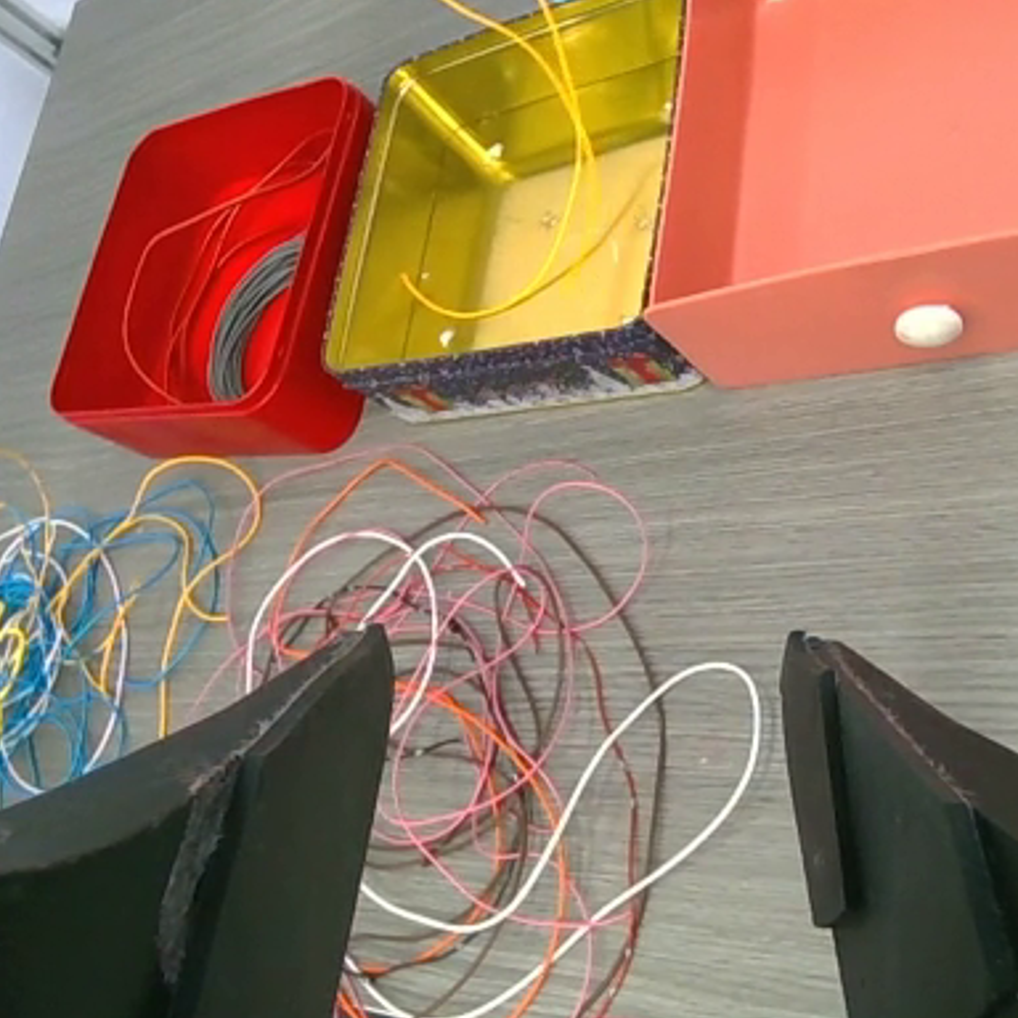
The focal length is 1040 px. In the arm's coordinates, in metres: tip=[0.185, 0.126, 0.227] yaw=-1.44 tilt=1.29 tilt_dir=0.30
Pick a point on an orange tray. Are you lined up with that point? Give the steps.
Orange tray: at (958, 133)
Spot straight below the gripper: (959, 817)
Gap right in the picture ≈ 0.031 m
Gap up in the picture ≈ 0.251 m
Picture right, in the arm's axes = (cos(yaw), sin(yaw)) = (cos(-1.44), sin(-1.44)) = (0.130, -0.991)
Picture up, in the arm's axes = (-sin(yaw), cos(yaw)) = (0.991, 0.130)
Move = gap right * picture right + gap up * picture up = 0.031 * (0.130, -0.991) + 0.251 * (0.991, 0.130) = (0.253, 0.002) m
New position = tip + move = (0.185, 0.126) + (0.253, 0.002) = (0.438, 0.128) m
Length of the move = sqrt(0.253^2 + 0.002^2) = 0.253 m
Lined up (within 0.02 m)? 0.253 >= 0.02, so no
